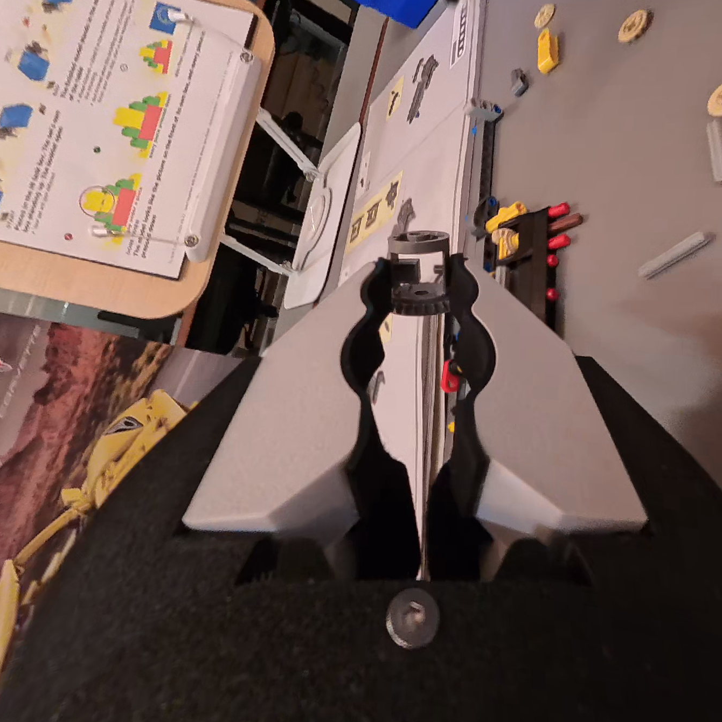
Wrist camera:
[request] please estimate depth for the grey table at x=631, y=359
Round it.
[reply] ~14 centimetres.
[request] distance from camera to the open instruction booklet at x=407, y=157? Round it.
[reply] ~34 centimetres.
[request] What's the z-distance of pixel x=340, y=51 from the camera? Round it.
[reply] ~401 centimetres.
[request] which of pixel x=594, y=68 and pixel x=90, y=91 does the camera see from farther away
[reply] Pixel x=90, y=91.
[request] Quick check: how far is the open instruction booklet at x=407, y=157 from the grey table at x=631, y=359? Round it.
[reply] ~27 centimetres.
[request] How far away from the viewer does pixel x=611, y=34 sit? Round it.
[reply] ~17 centimetres.
